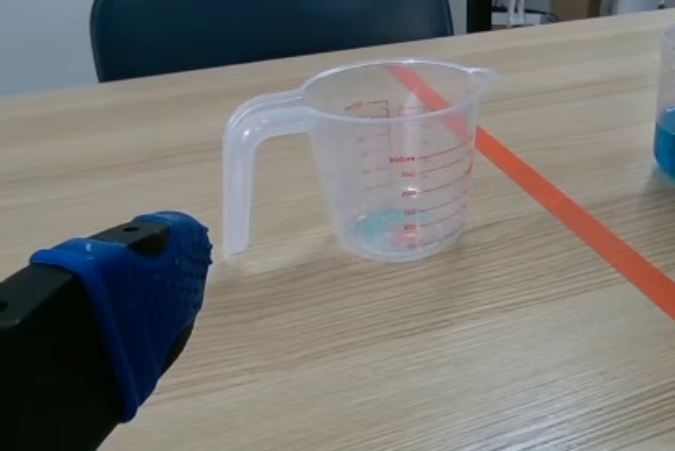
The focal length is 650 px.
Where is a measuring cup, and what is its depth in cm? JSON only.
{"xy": [376, 154], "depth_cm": 29.9}
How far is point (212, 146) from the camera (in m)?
0.480
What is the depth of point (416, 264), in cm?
34.0
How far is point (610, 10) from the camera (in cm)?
254.3
